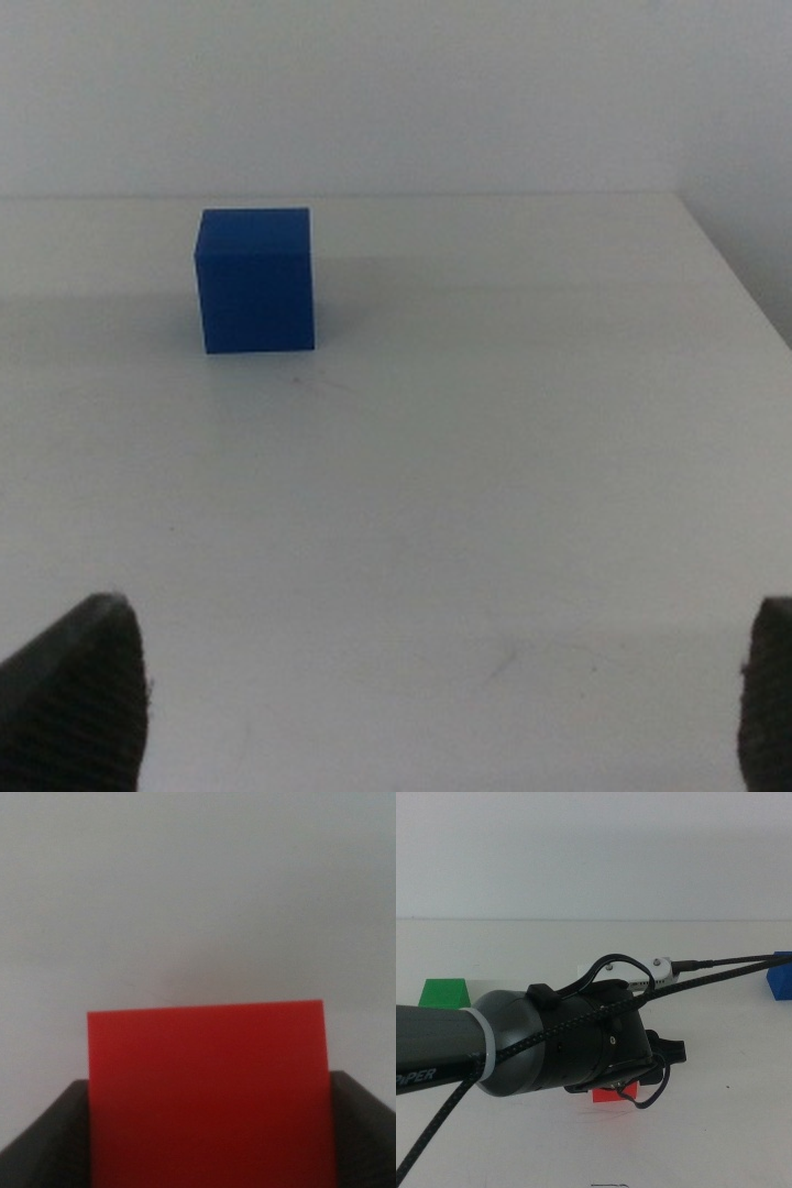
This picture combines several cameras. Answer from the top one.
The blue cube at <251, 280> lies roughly 34.8 centimeters from the fingertips.
